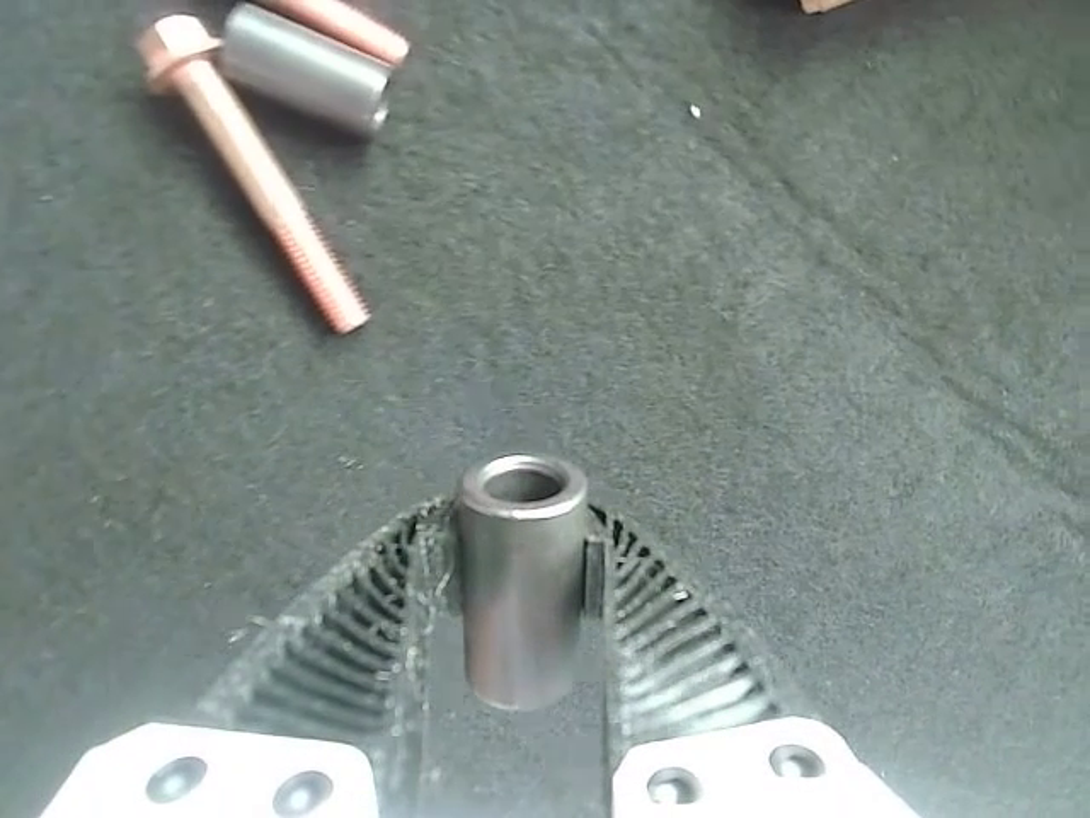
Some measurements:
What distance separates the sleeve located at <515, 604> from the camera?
approx. 11.9 centimeters
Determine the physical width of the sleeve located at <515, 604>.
approx. 2.0 centimeters
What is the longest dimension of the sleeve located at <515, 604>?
approx. 4.3 centimeters
